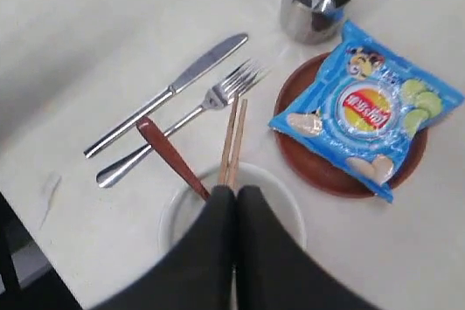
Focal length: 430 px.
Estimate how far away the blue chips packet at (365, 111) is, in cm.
41.0
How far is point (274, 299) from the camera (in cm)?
6.4
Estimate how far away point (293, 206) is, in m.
0.390
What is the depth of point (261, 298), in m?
0.065
